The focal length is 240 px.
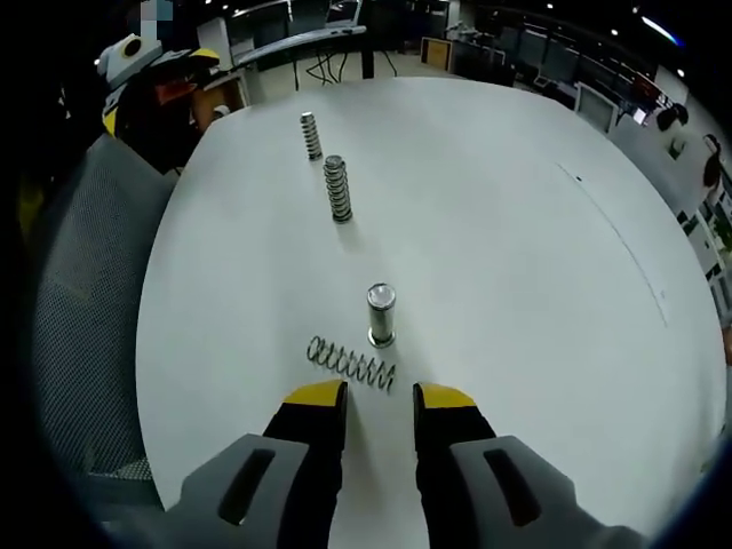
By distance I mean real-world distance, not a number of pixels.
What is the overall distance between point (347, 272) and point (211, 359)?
123mm

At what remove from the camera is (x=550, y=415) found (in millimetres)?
114

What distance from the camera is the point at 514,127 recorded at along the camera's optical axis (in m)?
0.326

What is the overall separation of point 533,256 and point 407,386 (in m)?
0.153

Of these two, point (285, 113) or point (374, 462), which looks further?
point (285, 113)

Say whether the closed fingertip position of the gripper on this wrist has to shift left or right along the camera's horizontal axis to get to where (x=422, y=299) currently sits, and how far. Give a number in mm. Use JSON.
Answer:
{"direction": "right", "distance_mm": 28}

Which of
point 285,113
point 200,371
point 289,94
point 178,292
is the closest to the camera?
point 200,371

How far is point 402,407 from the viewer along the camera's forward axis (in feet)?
0.417

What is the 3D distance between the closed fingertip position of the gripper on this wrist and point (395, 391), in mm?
11

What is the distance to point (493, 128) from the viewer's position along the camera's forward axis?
12.19 inches

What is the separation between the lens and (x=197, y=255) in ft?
0.610

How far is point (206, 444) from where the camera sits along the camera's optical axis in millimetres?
106

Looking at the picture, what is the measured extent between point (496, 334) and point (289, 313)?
0.469 ft

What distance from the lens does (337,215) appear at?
0.190 meters

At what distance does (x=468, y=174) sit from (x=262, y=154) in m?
0.261

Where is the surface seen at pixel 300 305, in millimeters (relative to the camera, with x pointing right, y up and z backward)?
(-53, -19, -161)

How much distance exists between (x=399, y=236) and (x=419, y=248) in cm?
1.9

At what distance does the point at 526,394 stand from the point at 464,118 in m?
0.404

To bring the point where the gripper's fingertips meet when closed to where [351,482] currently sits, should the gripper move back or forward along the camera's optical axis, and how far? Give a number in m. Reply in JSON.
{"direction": "back", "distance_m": 0.023}

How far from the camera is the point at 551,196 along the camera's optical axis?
22.5 centimetres

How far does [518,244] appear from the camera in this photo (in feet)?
0.611

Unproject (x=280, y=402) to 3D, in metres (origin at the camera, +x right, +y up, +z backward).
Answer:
(-0.059, -0.077, -0.128)

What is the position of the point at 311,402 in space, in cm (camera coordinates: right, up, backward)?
(-2.7, -5.1, -8.8)

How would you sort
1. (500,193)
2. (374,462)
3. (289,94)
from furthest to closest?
(289,94), (500,193), (374,462)

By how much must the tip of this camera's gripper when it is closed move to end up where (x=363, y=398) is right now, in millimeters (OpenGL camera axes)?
(-12, -9, -5)

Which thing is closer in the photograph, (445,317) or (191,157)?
(445,317)

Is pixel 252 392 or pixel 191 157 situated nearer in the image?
pixel 252 392
